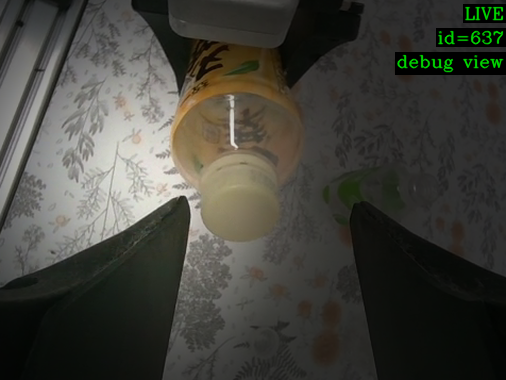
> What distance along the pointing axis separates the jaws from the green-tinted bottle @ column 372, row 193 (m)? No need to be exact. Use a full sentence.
The fingertips would draw even with the green-tinted bottle @ column 372, row 193 after a forward move of 0.17 m.
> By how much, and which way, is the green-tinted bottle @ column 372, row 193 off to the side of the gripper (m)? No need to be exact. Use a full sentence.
In the left-right direction, the green-tinted bottle @ column 372, row 193 is displaced from the claw by 0.10 m to the right.
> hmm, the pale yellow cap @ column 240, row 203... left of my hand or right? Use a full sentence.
To bring the tool in line with the pale yellow cap @ column 240, row 203, nudge it left.
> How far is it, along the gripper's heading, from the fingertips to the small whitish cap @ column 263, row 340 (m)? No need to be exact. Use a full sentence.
To be level with the small whitish cap @ column 263, row 340, the gripper must still advance 0.07 m.
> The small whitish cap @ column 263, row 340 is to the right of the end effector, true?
No
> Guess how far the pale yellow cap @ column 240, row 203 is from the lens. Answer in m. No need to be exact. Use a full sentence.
The pale yellow cap @ column 240, row 203 sits 0.16 m from the camera.
